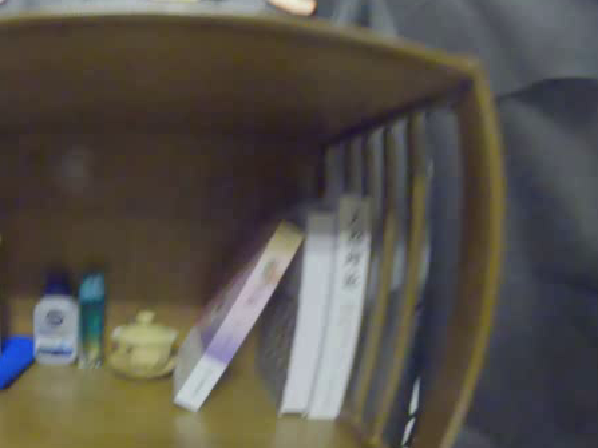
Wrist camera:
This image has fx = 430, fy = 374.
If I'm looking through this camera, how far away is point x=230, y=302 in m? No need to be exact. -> 0.44
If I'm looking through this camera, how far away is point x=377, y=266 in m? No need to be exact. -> 0.45
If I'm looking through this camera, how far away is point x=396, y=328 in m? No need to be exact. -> 0.39
